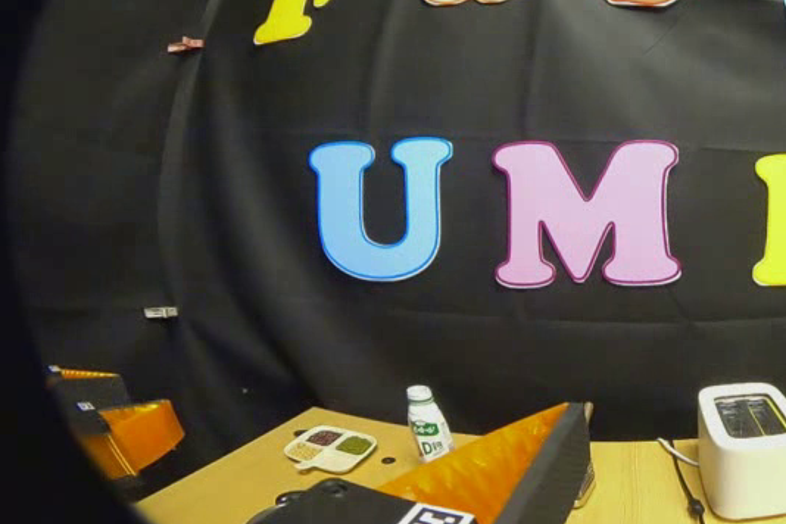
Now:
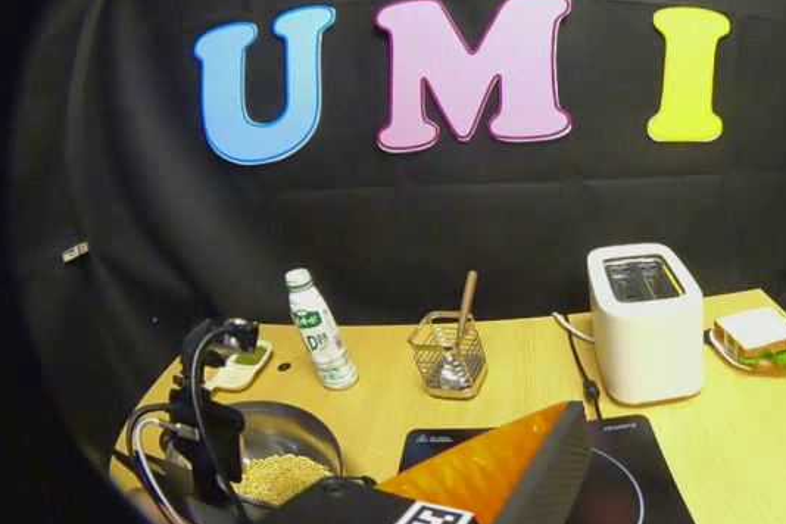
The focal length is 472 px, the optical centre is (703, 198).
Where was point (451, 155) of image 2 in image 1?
[567, 293]
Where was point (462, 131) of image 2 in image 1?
[578, 273]
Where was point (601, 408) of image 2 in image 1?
[705, 522]
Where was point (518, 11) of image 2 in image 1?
[629, 160]
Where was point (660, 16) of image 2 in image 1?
[762, 164]
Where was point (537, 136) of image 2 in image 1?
[650, 281]
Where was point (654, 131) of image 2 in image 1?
[759, 276]
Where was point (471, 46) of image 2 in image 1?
[586, 193]
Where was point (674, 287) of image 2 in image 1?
[781, 424]
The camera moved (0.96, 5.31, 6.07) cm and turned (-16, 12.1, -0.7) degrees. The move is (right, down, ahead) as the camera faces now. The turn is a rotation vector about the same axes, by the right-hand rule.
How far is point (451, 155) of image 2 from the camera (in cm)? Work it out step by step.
Same point in image 1: (567, 293)
Lens distortion: too large to triangulate
Depth ≈ 80.2 cm
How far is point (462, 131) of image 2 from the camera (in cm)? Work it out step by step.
Same point in image 1: (578, 273)
Lens distortion: too large to triangulate
Depth ≈ 79.9 cm
